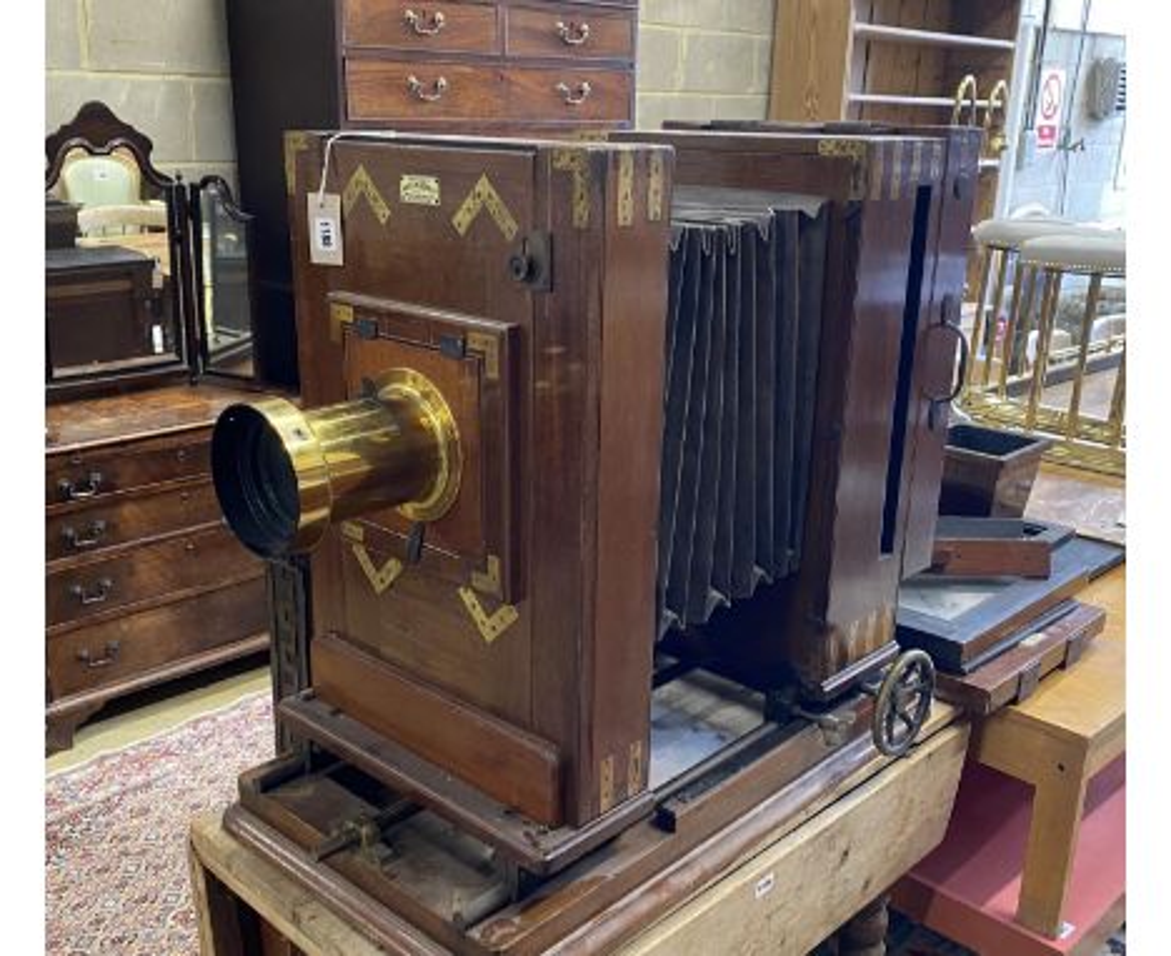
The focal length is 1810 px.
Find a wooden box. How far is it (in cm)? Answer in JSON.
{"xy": [854, 374], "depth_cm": 223.5}
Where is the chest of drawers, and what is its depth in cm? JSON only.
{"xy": [138, 551], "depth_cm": 388.3}
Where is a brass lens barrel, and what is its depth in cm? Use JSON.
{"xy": [334, 461], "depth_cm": 188.2}
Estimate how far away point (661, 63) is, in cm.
574.6
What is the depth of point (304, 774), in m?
2.232
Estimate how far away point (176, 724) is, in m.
3.912
